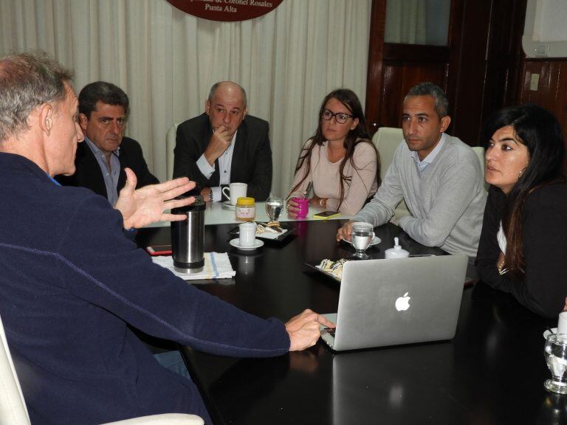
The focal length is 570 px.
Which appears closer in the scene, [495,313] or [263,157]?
[495,313]

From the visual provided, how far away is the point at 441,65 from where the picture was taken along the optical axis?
464cm

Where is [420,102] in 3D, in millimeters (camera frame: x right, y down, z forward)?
(631, -505, 2641)

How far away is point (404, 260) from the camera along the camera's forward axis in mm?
1209

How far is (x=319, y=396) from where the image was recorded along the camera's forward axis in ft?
3.45

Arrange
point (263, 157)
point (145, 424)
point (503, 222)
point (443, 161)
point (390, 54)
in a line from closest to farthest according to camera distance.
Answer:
point (145, 424) → point (503, 222) → point (443, 161) → point (263, 157) → point (390, 54)

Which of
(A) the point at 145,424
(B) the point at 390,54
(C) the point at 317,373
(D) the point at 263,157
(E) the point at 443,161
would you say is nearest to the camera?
(A) the point at 145,424

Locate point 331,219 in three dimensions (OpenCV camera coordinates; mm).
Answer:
(209, 30, 2473)

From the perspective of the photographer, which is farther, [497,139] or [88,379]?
[497,139]

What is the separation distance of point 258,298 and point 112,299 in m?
0.58

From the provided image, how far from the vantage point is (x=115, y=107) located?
110 inches

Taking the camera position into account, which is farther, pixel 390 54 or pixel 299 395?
pixel 390 54

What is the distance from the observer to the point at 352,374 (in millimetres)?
1135

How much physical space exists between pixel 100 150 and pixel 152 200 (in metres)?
1.36

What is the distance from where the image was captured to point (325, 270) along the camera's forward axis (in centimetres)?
172

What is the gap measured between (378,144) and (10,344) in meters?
2.64

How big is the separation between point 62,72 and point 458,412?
999mm

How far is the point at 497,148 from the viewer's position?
1.90m

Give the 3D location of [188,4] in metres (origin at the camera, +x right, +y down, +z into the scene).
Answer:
(-0.64, -1.40, 3.88)

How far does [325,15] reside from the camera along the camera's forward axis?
4.32 meters

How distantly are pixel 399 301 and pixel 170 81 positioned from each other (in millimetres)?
3187

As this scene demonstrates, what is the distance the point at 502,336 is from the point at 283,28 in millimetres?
3370

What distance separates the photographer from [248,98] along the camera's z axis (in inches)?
167
